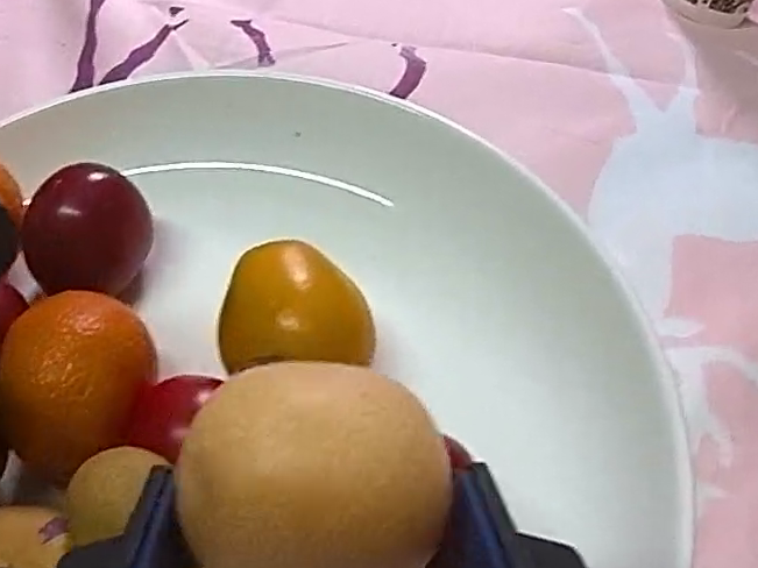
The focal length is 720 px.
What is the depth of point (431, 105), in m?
0.264
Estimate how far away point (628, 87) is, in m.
0.268
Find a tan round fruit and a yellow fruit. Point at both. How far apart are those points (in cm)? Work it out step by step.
Tan round fruit: at (316, 480), depth ≈ 9.3 cm
Yellow fruit: at (289, 306), depth ≈ 16.5 cm
Gap across the image ≈ 2.4 cm
Depth gap = 16.5 − 9.3 = 7.2 cm
Total distance = √(gap across the image² + depth gap²) = √(2.4² + 7.2²) = 7.6 cm
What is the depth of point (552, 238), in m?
0.185
